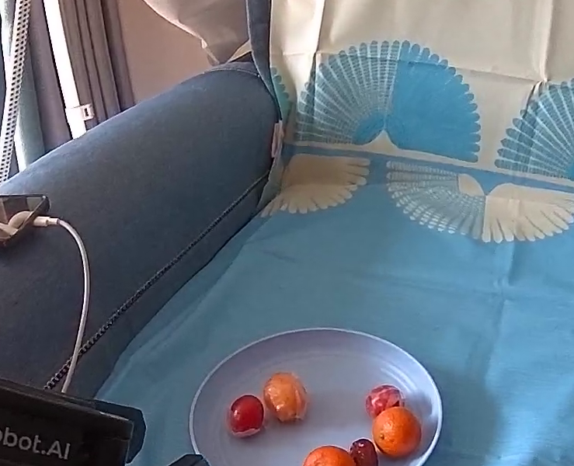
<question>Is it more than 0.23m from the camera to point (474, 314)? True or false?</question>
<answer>True.</answer>
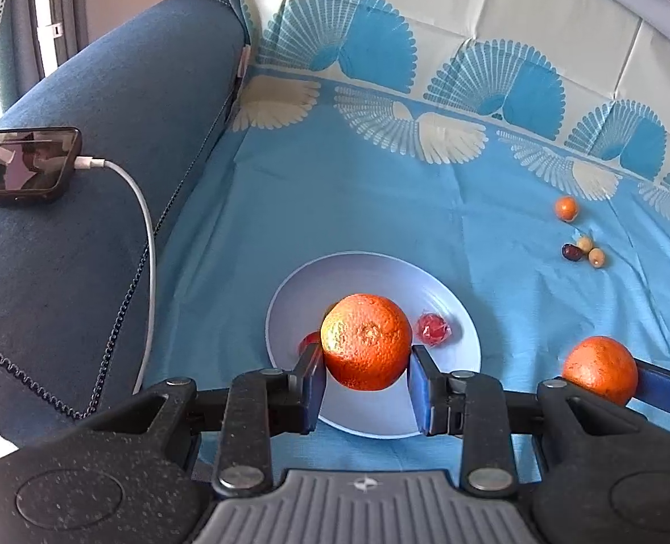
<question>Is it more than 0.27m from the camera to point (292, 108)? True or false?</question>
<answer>True.</answer>
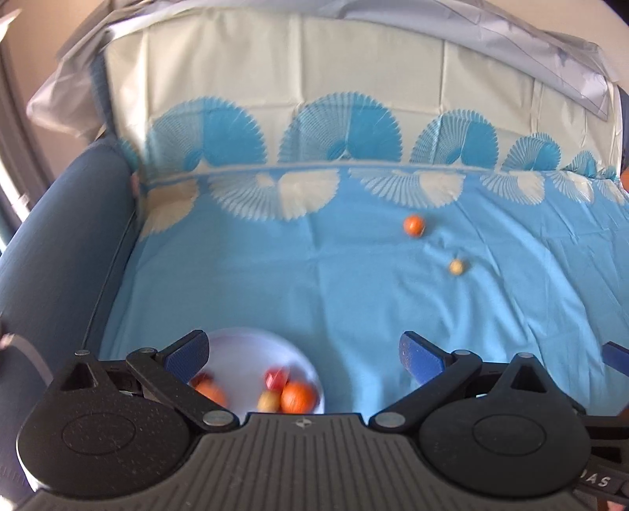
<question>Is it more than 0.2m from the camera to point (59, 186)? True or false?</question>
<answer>True.</answer>
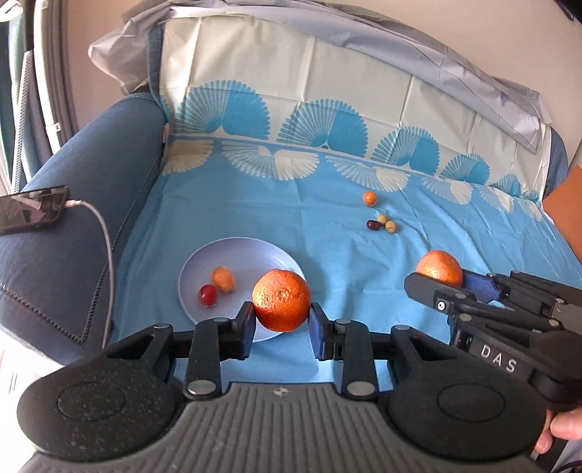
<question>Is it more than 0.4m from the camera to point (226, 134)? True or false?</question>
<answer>True.</answer>
